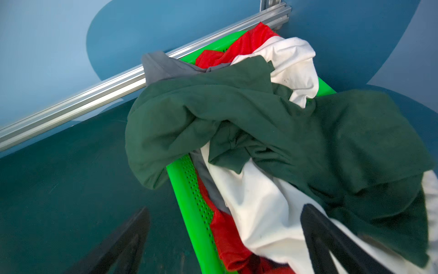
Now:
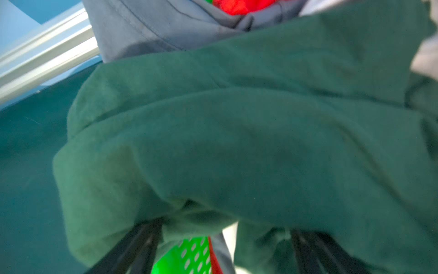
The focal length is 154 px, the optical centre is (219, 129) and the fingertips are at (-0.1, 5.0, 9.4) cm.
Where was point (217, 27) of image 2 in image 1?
[197, 72]
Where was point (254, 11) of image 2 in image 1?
[211, 66]
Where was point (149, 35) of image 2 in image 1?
[168, 75]
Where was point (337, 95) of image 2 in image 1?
[243, 88]
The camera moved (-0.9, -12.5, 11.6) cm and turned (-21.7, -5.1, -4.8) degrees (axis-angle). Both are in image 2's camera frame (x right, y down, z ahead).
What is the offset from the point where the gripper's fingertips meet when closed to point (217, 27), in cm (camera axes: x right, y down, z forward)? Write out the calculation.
Match in image 1: (197, 72)
Lens distortion: small, but non-square pixels can throw off triangulation
Depth ≈ 10.8 cm
Right of the camera ≈ -0.2 cm
Down from the camera ≈ -6.7 cm
Offset = (right, down, depth) - fingertips = (-0.2, -6.7, 10.8) - (-0.1, 5.0, 9.4) = (-0.1, -11.7, 1.4) cm
If I closed now, would that point be between the fingertips? no
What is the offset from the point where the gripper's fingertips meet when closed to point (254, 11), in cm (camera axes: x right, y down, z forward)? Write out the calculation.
Match in image 1: (211, 66)
Lens distortion: small, but non-square pixels can throw off triangulation
Depth ≈ 11.0 cm
Right of the camera ≈ 2.4 cm
Down from the camera ≈ -7.9 cm
Offset = (right, down, depth) - fingertips = (2.4, -7.9, 11.0) - (-0.1, 5.0, 9.4) = (2.5, -12.9, 1.6) cm
If I closed now, would that point be between the fingertips? no
